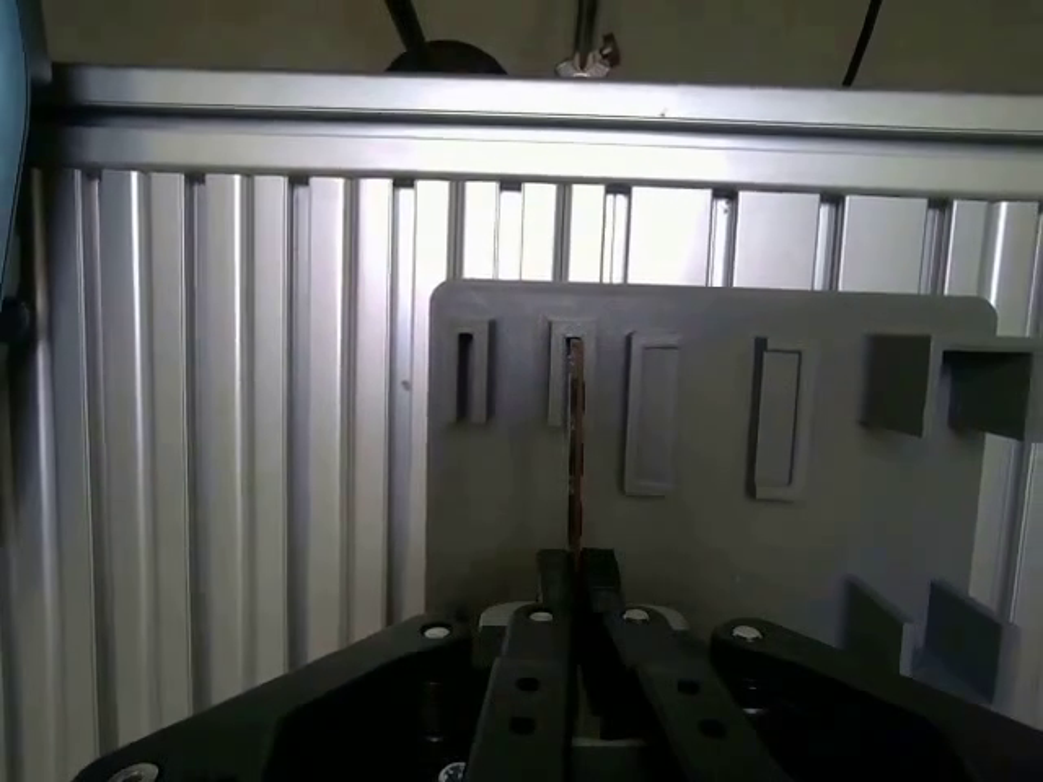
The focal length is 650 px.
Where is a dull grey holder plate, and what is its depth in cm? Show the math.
Position in the image: (779, 452)
Opposite edges: (428, 451), (981, 472)
Size in the image = sqrt((981 - 428)^2 + (472 - 451)^2) = 553 px
Actual size: about 20.5 cm
Distance = focal length * actual size / size in the image = 650 * 20.5 / 553 = 24.1 cm
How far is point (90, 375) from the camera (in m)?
0.25
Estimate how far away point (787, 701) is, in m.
0.11
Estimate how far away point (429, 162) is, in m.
0.24
